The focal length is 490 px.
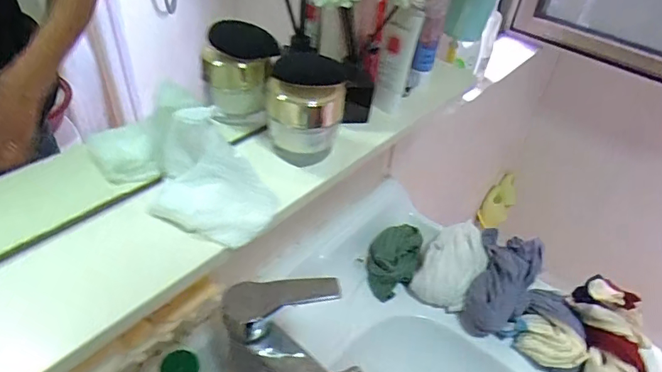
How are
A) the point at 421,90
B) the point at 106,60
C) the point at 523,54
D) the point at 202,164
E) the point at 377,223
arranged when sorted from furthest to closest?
the point at 106,60, the point at 523,54, the point at 377,223, the point at 421,90, the point at 202,164

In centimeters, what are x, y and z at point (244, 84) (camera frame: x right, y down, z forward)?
(-8.7, -10.2, 49.1)

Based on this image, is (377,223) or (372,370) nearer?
(372,370)

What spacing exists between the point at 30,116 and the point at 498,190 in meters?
1.426

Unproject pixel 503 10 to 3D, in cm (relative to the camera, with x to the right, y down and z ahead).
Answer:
(42.3, -43.0, 120.0)

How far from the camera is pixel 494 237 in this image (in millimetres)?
783

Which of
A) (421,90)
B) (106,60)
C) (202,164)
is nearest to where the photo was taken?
(202,164)

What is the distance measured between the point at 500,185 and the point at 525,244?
968mm

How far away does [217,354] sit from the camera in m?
0.604

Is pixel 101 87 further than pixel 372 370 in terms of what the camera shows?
Yes

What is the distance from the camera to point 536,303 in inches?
28.16

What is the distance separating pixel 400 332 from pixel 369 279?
0.304ft

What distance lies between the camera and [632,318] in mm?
672

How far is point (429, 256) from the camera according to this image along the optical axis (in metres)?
0.767

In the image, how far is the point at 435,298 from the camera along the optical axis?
0.760 metres

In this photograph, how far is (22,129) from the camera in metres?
0.666

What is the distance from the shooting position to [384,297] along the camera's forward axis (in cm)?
76.0

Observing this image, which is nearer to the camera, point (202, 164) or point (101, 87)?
point (202, 164)

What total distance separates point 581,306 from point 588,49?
105.0cm

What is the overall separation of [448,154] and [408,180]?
0.141 metres

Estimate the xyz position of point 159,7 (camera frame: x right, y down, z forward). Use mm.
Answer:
(-749, -782, 2142)

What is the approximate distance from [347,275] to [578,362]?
33.9 centimetres

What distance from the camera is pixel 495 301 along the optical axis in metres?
0.720
